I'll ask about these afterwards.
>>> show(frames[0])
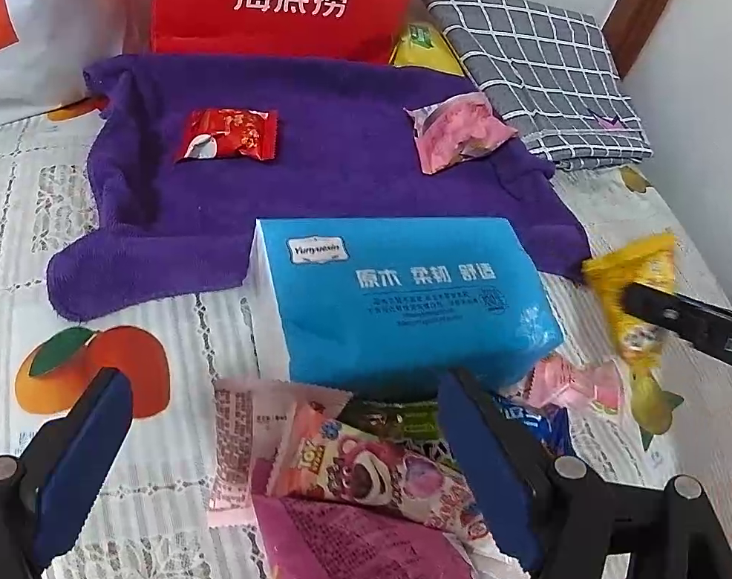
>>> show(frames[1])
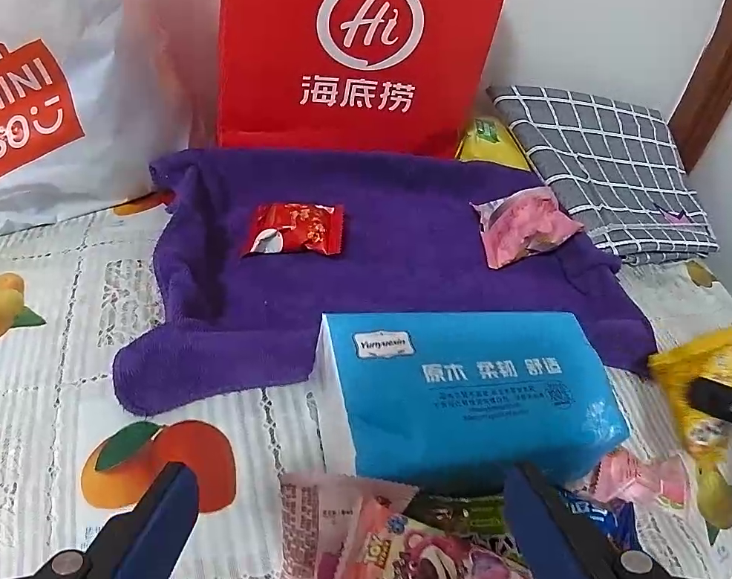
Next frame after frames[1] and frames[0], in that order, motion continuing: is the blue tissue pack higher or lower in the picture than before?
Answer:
Higher.
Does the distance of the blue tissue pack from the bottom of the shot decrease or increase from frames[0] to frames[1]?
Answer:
Decrease.
